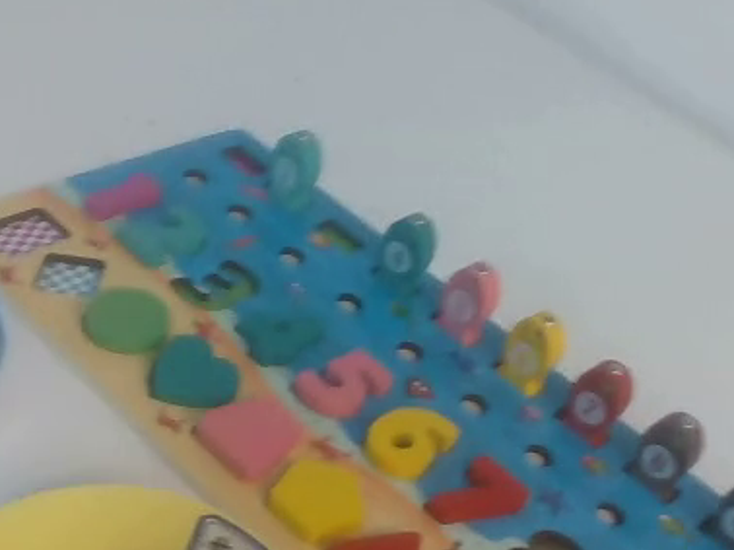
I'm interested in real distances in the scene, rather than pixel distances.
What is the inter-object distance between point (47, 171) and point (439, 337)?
0.207 meters

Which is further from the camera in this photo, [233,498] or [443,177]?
[443,177]

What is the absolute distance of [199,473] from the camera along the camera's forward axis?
1.447 ft

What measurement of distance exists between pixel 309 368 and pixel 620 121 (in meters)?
0.358

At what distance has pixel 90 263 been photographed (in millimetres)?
526

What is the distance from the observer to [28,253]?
0.521 m

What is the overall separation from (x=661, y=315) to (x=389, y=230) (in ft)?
0.507

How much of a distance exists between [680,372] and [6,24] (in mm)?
417

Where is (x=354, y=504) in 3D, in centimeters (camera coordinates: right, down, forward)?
(-0.5, 8.6, 43.7)

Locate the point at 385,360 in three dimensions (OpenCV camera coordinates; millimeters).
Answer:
(8, 38, 518)

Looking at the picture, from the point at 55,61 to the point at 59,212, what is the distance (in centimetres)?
14.4

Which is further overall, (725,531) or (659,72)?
(659,72)

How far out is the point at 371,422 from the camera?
1.585ft

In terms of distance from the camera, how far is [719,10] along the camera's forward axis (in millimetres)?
755

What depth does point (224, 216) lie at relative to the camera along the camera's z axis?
1.893 ft

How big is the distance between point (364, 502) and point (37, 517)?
135 mm

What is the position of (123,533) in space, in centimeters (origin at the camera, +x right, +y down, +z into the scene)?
(-7.8, 8.3, 37.2)

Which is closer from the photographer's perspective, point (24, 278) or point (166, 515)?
point (166, 515)

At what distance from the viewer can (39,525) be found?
358 millimetres

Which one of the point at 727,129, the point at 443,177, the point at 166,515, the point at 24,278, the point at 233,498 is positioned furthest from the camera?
the point at 727,129

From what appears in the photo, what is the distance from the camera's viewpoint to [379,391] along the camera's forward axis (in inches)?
19.61

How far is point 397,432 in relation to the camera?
1.566 feet

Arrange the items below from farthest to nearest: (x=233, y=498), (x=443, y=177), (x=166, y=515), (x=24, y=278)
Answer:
(x=443, y=177)
(x=24, y=278)
(x=233, y=498)
(x=166, y=515)
